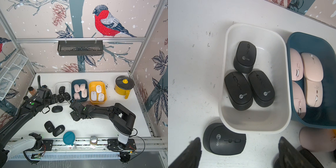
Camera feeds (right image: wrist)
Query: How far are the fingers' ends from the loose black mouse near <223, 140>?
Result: Distance is 0.133 m.
